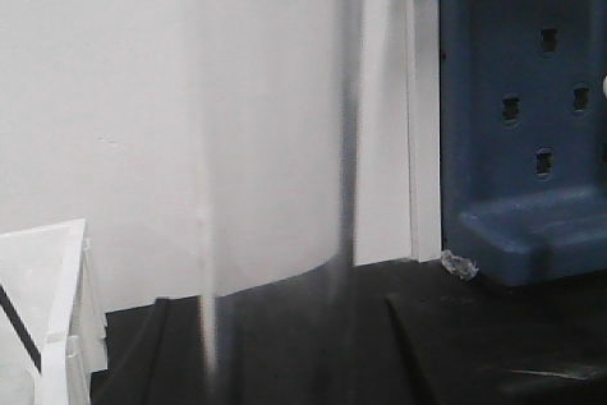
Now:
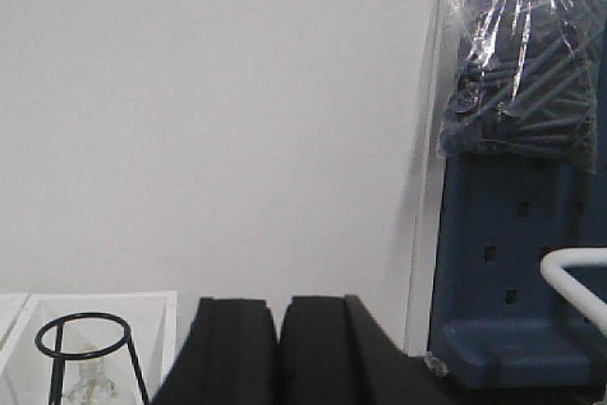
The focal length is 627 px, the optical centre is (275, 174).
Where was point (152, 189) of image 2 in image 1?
[30, 81]
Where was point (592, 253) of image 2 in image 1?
out of view
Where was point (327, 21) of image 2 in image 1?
out of view
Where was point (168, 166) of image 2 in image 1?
[45, 44]
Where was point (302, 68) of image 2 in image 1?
out of view
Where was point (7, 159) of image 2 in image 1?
out of view
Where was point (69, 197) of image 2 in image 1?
out of view
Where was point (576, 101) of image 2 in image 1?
out of view
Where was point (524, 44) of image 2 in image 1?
out of view
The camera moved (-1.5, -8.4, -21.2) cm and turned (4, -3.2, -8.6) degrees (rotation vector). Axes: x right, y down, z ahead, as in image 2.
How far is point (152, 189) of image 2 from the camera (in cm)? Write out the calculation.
In image 1: (30, 81)
Lens distortion: small
With the camera's turn undone = (30, 81) rotated by (-4, 3.2, 8.6) degrees = (84, 95)
Parallax in y = 95 - 189 = -94 px
Pixels from centre = 95 - 174 = -79 px
Depth = (focal length · move down - pixels from centre · move ahead) / parallax = (627 · (-8.4) - (-79) · (-21.2)) / (-94) = (-5266.8 - 1674.8) / (-94) = -6941.6 / (-94) = 73.8 cm
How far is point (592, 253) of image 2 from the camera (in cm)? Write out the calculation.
In image 1: out of view, so can't triangulate
Estimated depth ≈ 64.0 cm
